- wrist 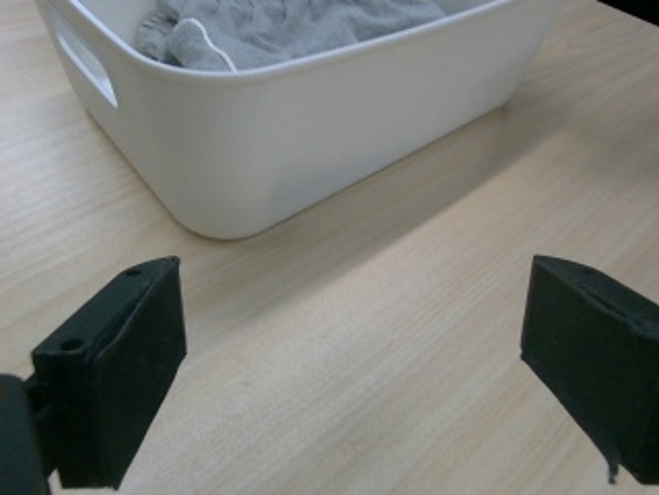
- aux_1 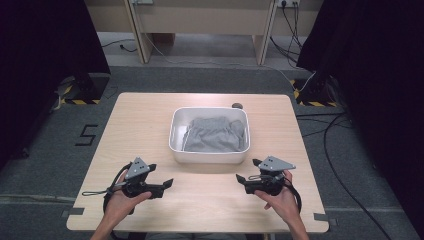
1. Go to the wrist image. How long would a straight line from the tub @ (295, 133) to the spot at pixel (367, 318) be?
About 8.7 centimeters.
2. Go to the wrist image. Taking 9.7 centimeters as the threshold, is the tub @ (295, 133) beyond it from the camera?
Yep.
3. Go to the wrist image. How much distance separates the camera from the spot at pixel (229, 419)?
About 16.8 centimeters.
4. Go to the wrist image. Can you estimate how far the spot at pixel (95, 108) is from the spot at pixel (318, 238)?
About 13.9 centimeters.
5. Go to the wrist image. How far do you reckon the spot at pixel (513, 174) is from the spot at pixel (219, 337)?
About 20.2 centimeters.
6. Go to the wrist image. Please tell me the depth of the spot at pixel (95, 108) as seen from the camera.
About 23.7 centimeters.
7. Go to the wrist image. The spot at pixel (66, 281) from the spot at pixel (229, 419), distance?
About 9.8 centimeters.
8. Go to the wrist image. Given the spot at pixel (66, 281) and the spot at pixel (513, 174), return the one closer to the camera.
The spot at pixel (66, 281).
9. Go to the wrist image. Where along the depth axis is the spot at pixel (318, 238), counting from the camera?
About 22.9 centimeters.
